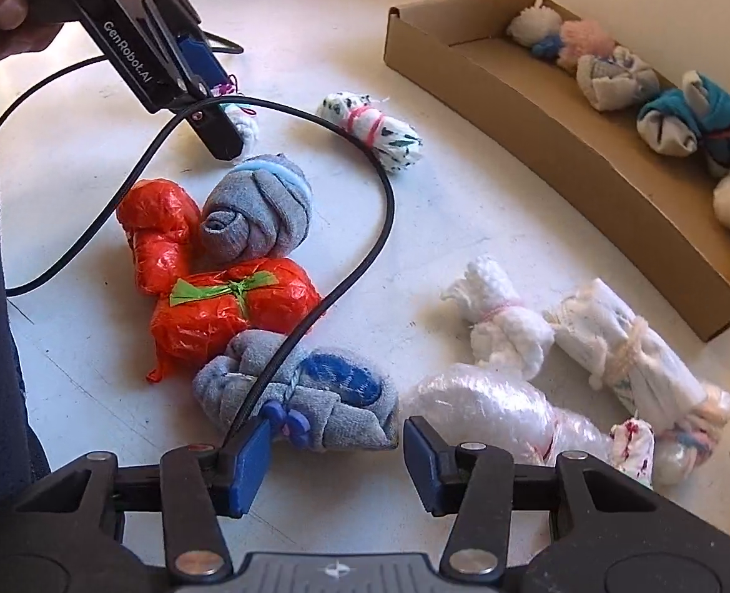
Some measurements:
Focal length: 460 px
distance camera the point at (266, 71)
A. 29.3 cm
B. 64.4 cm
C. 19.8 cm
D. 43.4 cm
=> A. 29.3 cm
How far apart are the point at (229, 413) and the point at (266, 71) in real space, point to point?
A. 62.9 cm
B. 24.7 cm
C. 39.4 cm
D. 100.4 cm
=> B. 24.7 cm
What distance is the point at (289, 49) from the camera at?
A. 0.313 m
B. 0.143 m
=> A. 0.313 m
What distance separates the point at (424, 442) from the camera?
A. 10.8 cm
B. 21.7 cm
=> A. 10.8 cm
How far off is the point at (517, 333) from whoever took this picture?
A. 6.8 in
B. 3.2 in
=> A. 6.8 in
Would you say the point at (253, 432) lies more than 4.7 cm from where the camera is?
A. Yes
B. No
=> A. Yes
